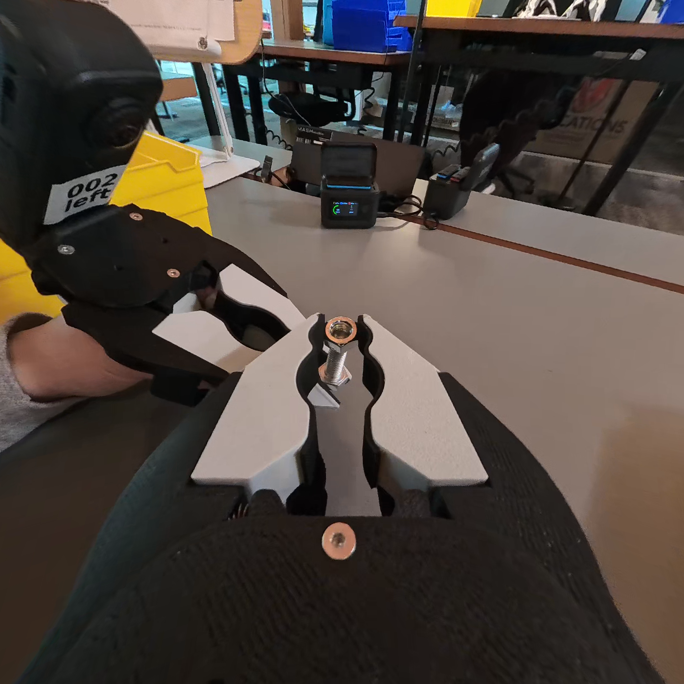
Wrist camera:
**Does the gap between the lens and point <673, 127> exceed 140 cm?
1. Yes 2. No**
1. Yes

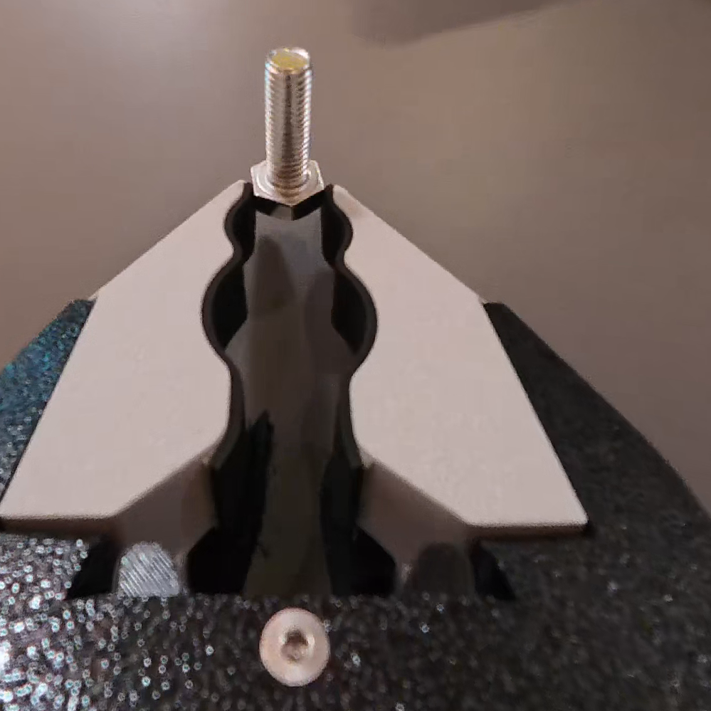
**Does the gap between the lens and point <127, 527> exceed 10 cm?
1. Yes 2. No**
2. No

